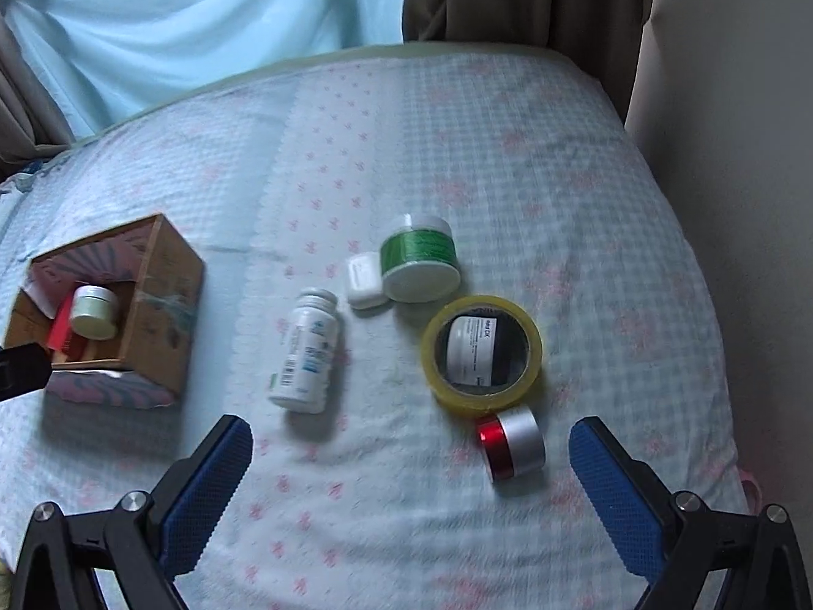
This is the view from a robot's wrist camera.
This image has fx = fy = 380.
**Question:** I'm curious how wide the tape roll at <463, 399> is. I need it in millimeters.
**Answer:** Roughly 93 millimeters

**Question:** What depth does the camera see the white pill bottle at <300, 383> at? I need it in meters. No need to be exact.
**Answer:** Roughly 0.28 meters

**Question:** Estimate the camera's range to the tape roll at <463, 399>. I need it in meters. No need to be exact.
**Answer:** Roughly 0.26 meters

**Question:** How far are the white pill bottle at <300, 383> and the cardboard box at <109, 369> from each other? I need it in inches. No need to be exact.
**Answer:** Roughly 7 inches

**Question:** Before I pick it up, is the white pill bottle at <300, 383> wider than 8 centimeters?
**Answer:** Nope

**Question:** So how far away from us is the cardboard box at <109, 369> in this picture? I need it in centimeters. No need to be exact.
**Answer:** Roughly 25 centimeters

